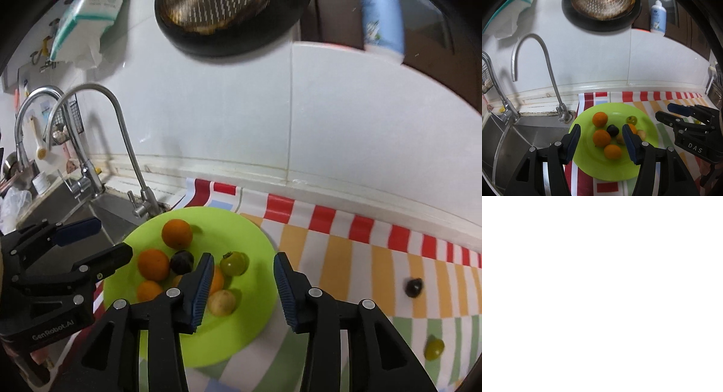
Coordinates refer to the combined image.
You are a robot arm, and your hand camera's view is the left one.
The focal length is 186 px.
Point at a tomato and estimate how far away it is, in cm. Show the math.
Pixel: (234, 263)
Endpoints: (220, 261), (248, 267)
Apparent span = √((248 − 220)² + (267 − 261)²) = 29 px
Actual span ≈ 3.2 cm
Depth = focal length × actual span ÷ apparent span = 186 × 3.2 ÷ 29 = 20.5 cm
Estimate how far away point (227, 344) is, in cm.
13.3
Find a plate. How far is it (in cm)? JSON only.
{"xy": [259, 301], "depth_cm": 16.7}
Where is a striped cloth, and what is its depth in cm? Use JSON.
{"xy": [346, 256], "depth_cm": 21.5}
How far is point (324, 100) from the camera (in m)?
0.185
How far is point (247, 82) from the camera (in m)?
0.207
